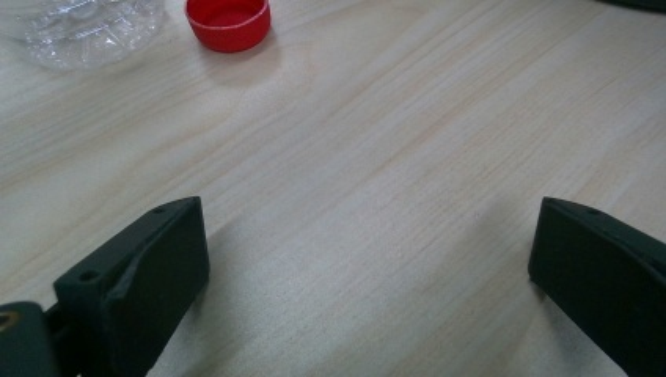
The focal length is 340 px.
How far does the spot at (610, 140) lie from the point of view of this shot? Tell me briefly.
It's about 11.9 centimeters away.
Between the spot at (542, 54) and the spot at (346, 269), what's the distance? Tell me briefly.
They're about 12.0 centimeters apart.
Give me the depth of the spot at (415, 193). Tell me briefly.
It's about 10.9 centimeters away.
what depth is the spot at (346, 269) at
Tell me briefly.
Estimated at 9.8 centimeters.
